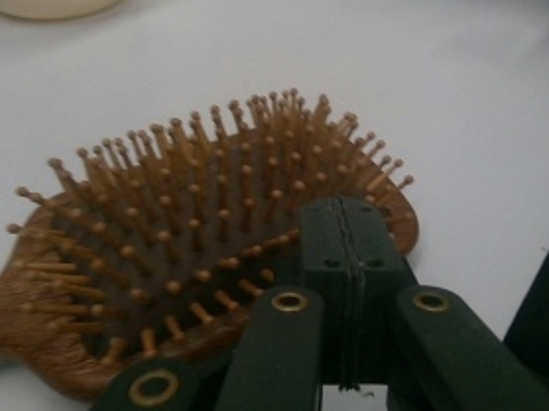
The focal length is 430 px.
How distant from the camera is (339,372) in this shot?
7.7cm

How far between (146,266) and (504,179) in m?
0.158

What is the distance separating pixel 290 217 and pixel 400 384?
6.7 centimetres

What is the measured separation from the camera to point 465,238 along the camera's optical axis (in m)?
0.164

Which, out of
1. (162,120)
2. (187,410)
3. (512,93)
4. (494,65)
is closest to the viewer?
(187,410)

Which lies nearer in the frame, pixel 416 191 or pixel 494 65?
pixel 416 191

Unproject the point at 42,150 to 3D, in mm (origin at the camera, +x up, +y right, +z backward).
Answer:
(25, -104, -195)

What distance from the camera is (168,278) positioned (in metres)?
0.109

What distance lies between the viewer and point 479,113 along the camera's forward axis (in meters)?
0.221

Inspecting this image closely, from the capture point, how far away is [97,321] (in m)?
0.104

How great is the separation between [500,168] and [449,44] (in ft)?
0.387

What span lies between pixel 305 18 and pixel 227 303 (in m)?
0.242

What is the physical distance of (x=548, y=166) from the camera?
0.193 metres

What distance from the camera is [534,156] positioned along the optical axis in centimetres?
19.8

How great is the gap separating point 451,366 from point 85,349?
81 mm

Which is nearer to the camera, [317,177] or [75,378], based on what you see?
[75,378]

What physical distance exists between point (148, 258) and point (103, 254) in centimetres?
1.4

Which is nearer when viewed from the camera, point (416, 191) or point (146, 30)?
point (416, 191)

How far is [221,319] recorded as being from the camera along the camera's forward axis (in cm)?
10.1

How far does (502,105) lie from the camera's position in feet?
0.740

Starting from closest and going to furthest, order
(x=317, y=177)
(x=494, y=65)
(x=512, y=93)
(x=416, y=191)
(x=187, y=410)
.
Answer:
(x=187, y=410), (x=317, y=177), (x=416, y=191), (x=512, y=93), (x=494, y=65)

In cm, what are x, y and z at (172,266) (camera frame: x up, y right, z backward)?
(-1.6, -2.7, -11.2)

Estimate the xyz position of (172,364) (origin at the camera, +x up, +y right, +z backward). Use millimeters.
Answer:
(-22, -14, -60)
